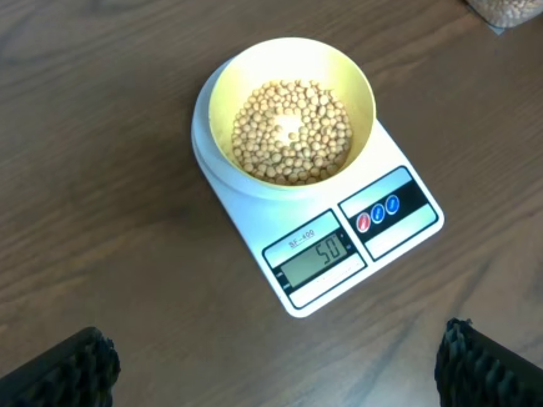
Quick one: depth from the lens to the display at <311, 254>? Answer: About 12.7 inches.
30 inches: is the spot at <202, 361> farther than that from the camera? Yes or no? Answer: No.
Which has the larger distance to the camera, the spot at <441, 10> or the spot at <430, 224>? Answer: The spot at <441, 10>.
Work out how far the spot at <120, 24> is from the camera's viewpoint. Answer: About 16.5 inches.
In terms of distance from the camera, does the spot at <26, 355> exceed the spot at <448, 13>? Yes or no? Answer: No.
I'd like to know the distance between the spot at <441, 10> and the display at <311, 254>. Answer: About 11.4 inches.
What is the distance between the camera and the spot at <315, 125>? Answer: About 12.6 inches.
